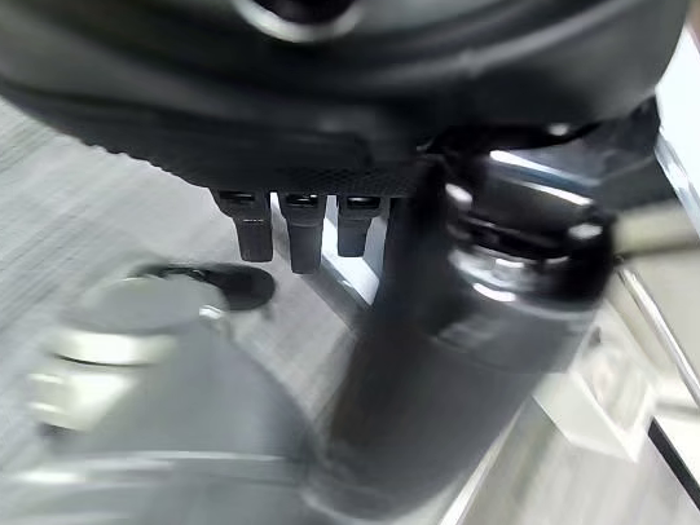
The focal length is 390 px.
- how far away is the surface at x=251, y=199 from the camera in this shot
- 10.7 cm
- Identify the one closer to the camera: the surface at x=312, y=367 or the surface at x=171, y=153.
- the surface at x=171, y=153
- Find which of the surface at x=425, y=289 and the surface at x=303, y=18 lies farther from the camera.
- the surface at x=425, y=289
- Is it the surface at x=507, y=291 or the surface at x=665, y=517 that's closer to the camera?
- the surface at x=507, y=291
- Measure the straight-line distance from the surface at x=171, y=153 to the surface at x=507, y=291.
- 6.0 cm
